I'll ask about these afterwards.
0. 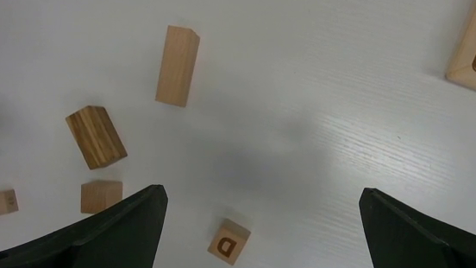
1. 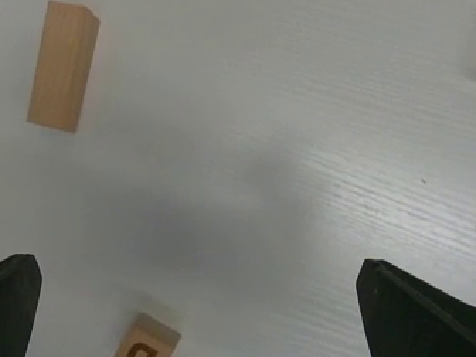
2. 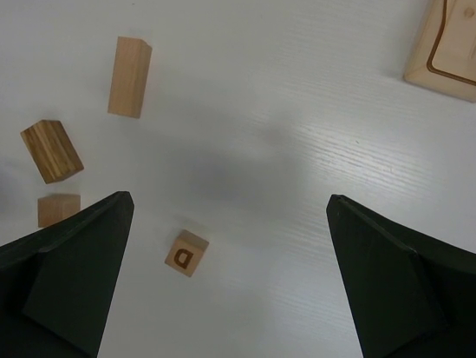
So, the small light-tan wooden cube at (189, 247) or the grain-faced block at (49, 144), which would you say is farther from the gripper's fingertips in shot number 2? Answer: The grain-faced block.
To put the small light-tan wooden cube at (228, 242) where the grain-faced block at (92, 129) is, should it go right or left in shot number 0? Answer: Left.
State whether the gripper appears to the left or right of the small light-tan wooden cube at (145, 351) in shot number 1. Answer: Right.
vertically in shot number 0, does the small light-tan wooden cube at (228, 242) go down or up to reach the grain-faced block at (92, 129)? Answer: Up.
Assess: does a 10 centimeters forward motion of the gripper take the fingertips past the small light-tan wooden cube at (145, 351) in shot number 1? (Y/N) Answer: Y.
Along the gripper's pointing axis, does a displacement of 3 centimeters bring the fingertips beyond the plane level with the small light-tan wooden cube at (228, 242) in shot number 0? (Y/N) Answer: N.
